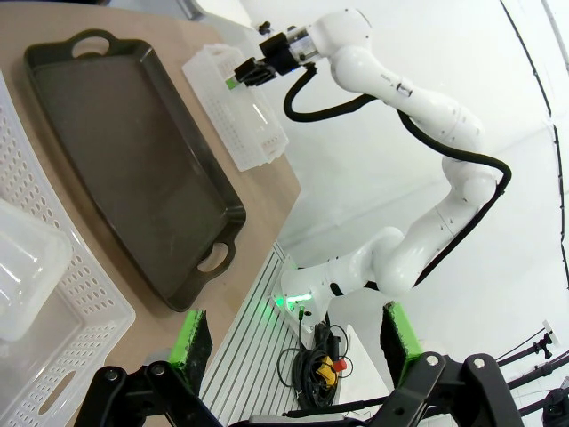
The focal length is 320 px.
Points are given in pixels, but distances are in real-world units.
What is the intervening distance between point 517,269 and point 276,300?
4.431 ft

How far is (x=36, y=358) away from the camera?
0.21 metres

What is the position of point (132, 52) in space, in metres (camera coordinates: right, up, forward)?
(-0.266, 0.291, 0.472)

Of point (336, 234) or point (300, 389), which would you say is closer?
point (300, 389)

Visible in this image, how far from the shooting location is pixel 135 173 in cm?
41.1

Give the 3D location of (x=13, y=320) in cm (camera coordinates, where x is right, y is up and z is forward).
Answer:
(-18.8, -7.1, 15.8)

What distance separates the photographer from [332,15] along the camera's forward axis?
58.5cm

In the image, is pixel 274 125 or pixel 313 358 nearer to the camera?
pixel 274 125

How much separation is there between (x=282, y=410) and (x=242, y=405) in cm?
18.5

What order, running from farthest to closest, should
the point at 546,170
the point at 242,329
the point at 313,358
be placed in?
the point at 546,170, the point at 313,358, the point at 242,329

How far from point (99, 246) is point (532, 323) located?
7.108 ft

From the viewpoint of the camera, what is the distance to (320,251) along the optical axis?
6.342 feet

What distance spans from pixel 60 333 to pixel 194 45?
72.6cm

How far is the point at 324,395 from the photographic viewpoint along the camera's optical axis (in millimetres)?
964

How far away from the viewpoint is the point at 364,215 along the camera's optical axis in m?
1.74

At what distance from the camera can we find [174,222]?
0.46 meters

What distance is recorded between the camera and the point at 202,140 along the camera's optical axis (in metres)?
0.55
